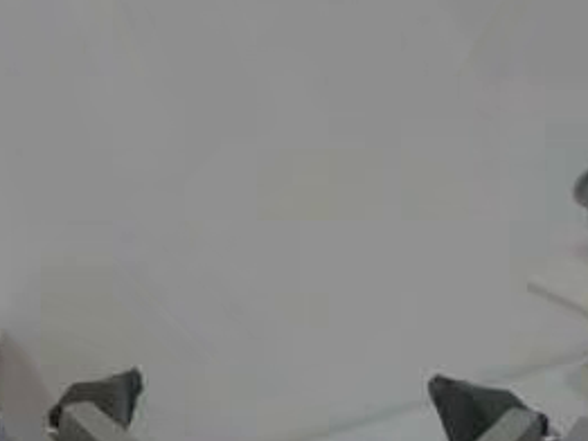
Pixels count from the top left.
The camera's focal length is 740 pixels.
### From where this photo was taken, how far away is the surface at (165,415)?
It's about 29.9in away.

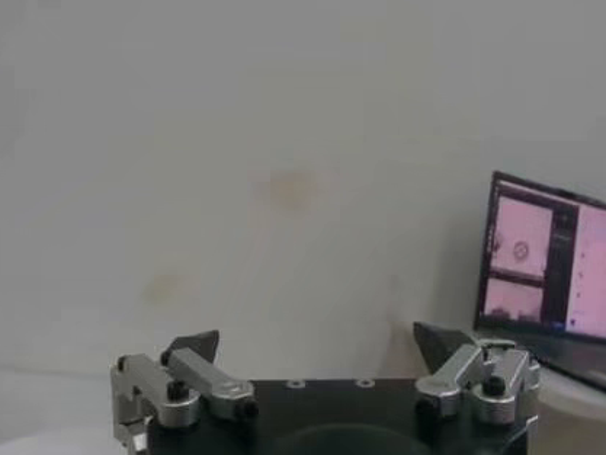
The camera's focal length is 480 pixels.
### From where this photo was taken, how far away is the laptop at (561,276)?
It's about 31.4in away.

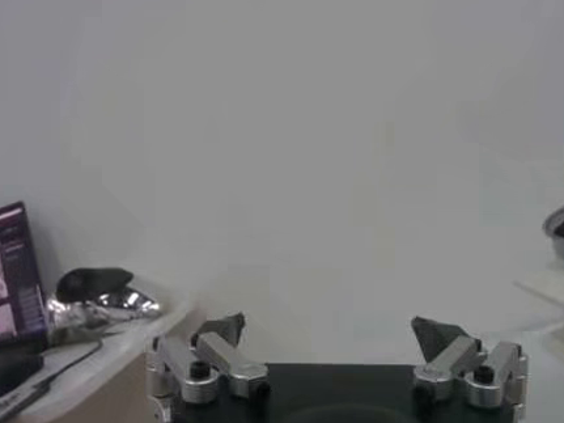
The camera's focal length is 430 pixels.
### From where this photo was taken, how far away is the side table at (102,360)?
It's about 21.8in away.

